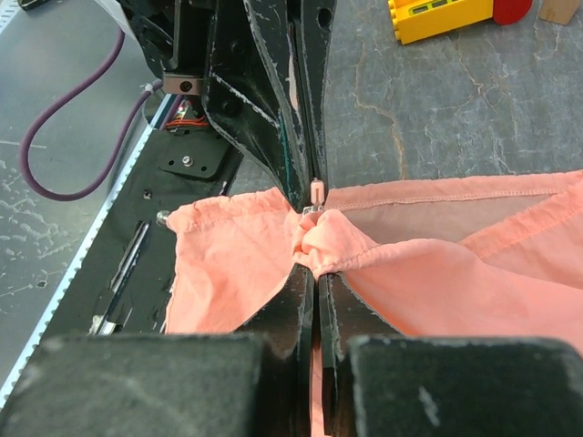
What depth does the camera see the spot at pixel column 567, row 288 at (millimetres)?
266 millimetres from the camera.
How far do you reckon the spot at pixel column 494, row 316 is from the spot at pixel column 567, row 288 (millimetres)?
roughly 68 millimetres
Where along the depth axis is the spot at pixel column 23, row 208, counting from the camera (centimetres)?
The depth is 45.4 centimetres.
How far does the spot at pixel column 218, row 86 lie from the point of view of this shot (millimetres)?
Somewhere near 189 millimetres.
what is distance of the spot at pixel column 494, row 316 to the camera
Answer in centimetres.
The spot at pixel column 494, row 316 sits about 25.0 centimetres away.
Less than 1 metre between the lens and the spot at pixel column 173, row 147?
Yes.
